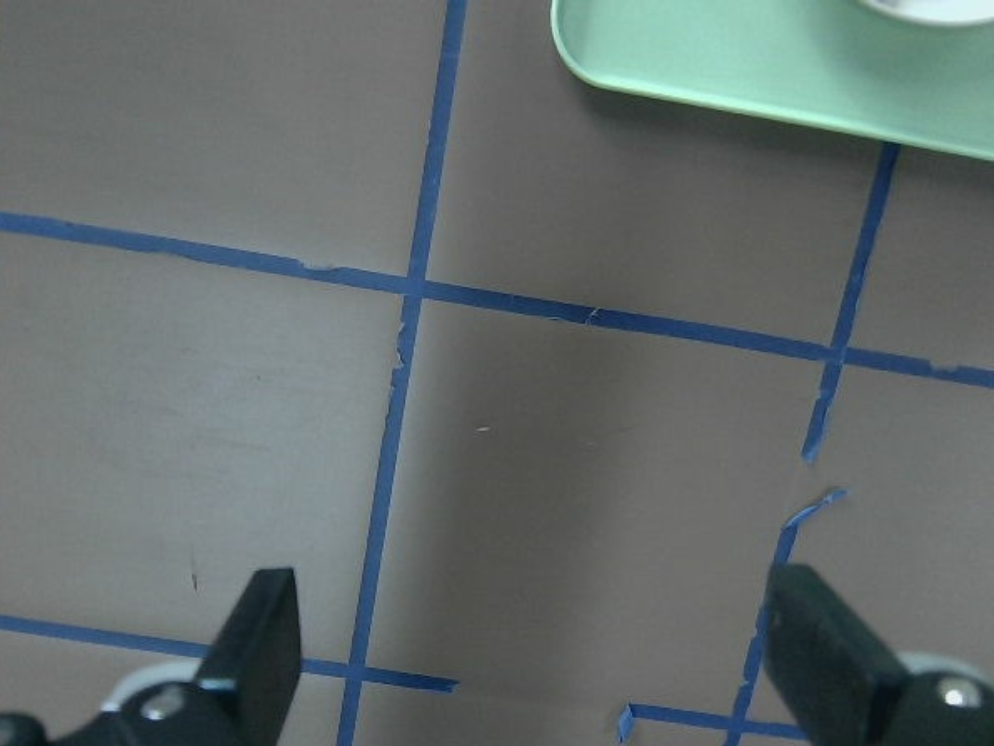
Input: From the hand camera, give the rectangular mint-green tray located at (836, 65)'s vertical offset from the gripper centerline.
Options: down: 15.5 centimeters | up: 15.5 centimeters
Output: up: 15.5 centimeters
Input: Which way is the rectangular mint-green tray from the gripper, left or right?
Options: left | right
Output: right
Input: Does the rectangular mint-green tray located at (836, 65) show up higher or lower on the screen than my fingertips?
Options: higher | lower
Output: higher
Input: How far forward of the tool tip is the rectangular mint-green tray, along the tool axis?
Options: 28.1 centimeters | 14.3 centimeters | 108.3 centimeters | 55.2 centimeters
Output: 28.1 centimeters
